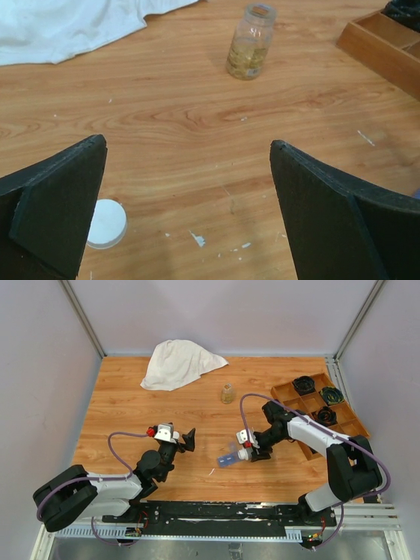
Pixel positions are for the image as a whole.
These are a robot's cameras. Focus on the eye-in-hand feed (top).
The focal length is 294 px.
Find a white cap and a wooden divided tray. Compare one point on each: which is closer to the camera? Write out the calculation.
White cap: at (106, 223), depth ≈ 24.7 cm
Wooden divided tray: at (368, 49), depth ≈ 46.4 cm
Comparison: 24.7 < 46.4
Closer: white cap
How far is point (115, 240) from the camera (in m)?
0.243
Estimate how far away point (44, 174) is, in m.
0.094
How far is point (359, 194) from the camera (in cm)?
7.8
